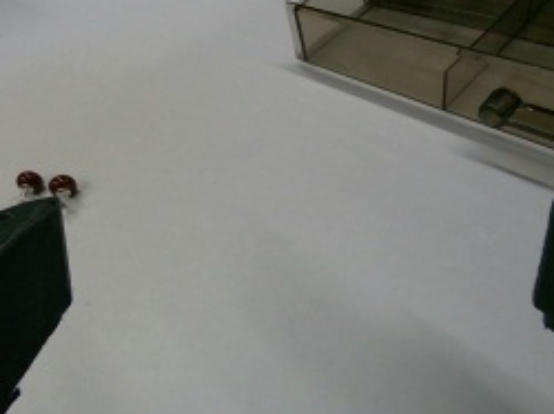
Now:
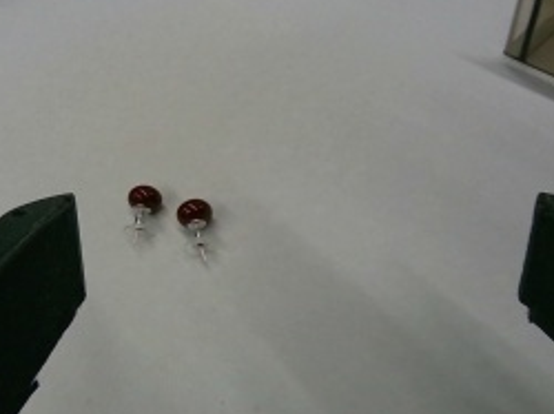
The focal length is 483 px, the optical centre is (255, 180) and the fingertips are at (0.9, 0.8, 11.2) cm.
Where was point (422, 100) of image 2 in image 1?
[239, 96]
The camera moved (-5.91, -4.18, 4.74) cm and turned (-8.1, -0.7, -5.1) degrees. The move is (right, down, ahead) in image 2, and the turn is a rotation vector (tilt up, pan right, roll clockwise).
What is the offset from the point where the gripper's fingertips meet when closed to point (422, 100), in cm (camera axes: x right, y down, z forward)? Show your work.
In image 1: (239, 96)
Lens distortion: small
Corrected for the turn = (239, 96) rotated by (8.1, 0.7, 5.1) degrees = (255, 23)
Shift in x = 255 - 422 = -167 px
Pixels from centre = 255 - 255 = 0 px
Depth = (focal length * move right - pixels from centre * move ahead) / shift = (483 * (-5.91) - 0 * 4.74) / (-167) = (-2854.53 - 0) / (-167) = -2854.53 / (-167) = 17.1 cm
Right of the camera = (x - centre x) * depth / focal length = (422 - 255) * 17.1 / 483 = 5.9 cm
Down from the camera = (y - centre y) * depth / focal length = (100 - 180) * 17.1 / 483 = -2.8 cm
From the fingertips = (right, down, depth) - fingertips = (5.9, -2.8, 17.1) - (0.9, 0.8, 11.2) = (5.0, -3.6, 5.9) cm
Would the fingertips close on that exact spot? no
